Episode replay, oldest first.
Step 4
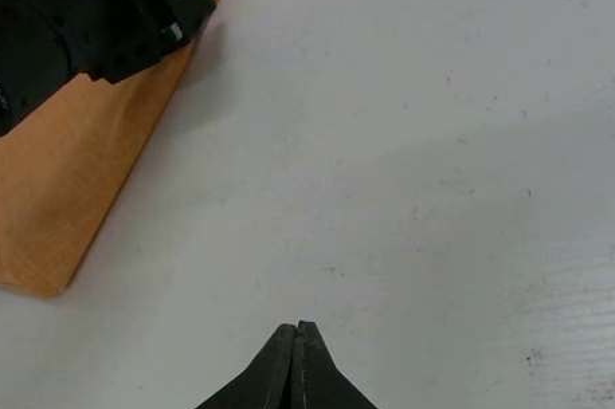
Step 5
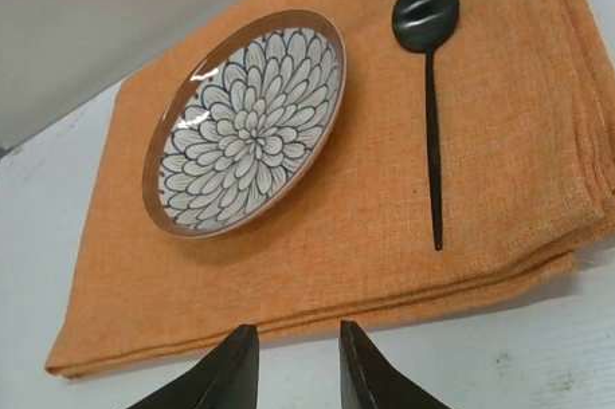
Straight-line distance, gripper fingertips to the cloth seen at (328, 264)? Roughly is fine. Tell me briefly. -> Estimated at 185 mm.
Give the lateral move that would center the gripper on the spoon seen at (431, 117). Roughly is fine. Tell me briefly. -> For the spoon seen at (431, 117): 79 mm to the right.
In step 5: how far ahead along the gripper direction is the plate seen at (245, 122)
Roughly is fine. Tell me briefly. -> Something like 300 mm.
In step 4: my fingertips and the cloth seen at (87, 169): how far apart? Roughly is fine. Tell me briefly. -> Distance is 350 mm.
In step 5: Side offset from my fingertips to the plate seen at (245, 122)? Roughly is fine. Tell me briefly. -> 54 mm to the left or so.
